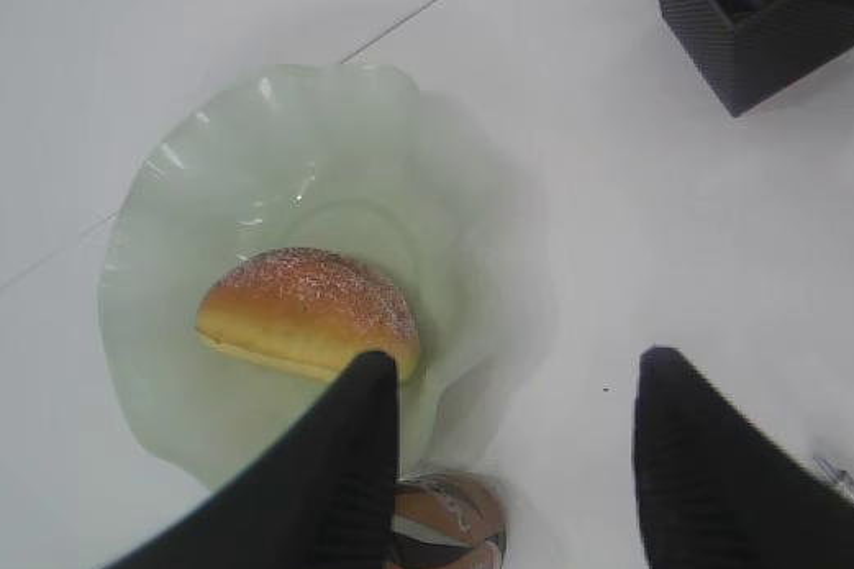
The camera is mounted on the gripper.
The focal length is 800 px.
Q: How much jaw opening does the bread require (mm)? A rough figure will do. Digits only.
A: 58
Q: Next, the distance between the bread @ column 299, row 310 and the plate @ column 340, row 159. I need it in mm. A rough figure will do. Digits only.
A: 102
Q: For this image, determine the depth of the bread. I need it in mm. A rough figure will do. Digits only.
A: 375
Q: So how long's the bread (mm)? A rough figure will do. Digits only.
A: 104
